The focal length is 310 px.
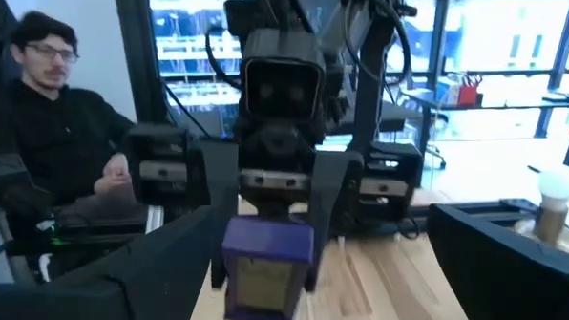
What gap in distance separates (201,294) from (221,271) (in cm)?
36.5

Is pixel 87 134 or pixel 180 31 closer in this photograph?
pixel 87 134

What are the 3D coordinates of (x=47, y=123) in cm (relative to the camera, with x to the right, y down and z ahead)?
(-84.6, -12.9, 113.1)

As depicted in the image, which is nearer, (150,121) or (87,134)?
(150,121)

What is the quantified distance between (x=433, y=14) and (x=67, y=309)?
3734 millimetres

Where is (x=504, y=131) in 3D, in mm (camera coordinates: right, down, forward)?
(2577, -335, 3471)

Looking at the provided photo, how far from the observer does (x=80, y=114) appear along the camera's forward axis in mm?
1227

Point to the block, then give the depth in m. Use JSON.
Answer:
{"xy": [266, 268], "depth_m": 0.121}

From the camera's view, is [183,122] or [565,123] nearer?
[183,122]

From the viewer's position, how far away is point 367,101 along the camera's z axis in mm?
508

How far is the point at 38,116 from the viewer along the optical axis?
44.12 inches

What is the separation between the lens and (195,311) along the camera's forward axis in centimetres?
43.0

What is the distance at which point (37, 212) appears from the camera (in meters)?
0.534

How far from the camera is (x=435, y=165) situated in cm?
302.5

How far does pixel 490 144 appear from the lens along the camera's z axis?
3464 mm

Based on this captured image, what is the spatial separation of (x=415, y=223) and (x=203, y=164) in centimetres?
51.9

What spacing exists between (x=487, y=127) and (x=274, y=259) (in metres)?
4.097

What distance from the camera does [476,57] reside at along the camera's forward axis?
127.85 inches

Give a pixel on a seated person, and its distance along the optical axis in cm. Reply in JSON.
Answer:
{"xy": [52, 135], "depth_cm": 113.3}
